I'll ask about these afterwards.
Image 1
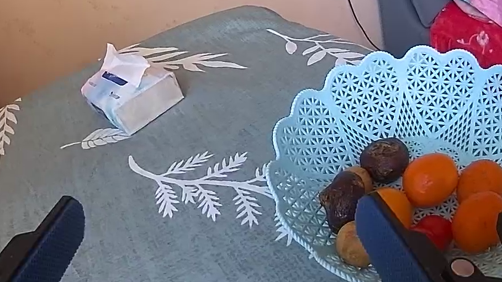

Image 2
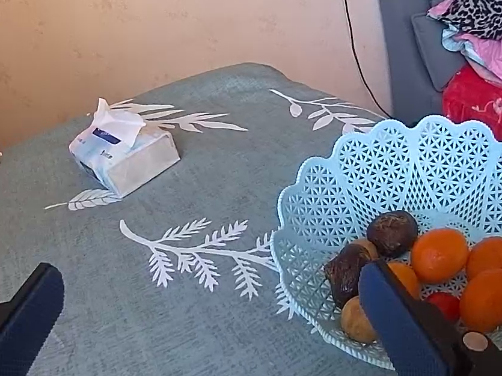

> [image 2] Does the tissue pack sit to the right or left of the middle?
left
